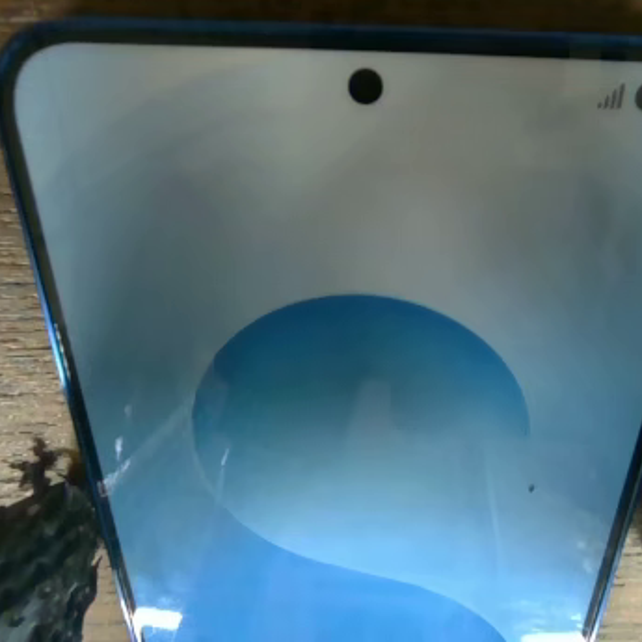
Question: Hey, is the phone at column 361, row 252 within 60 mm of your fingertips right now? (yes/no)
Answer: yes

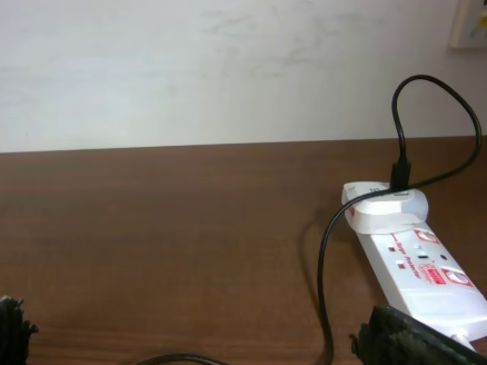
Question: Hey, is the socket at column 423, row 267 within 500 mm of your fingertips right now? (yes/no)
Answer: yes

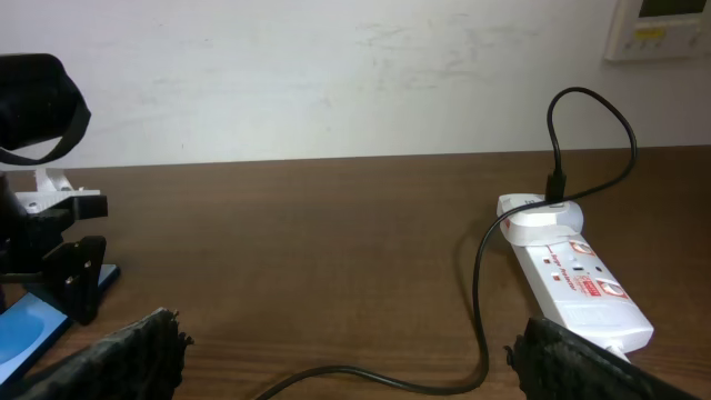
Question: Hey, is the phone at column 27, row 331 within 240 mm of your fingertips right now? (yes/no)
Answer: no

